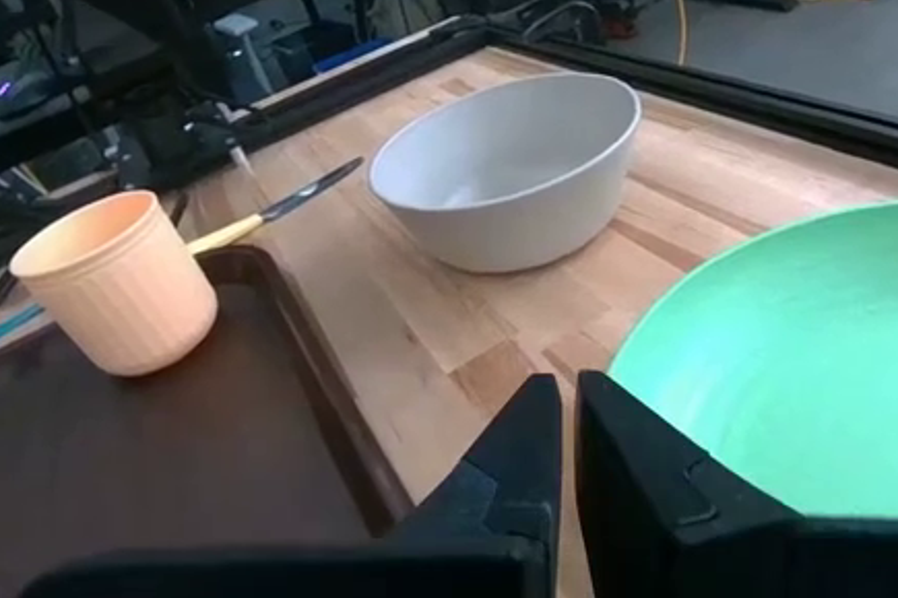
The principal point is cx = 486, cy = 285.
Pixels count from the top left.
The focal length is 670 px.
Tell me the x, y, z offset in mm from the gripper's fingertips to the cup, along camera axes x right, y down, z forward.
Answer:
(-227, -27, 258)
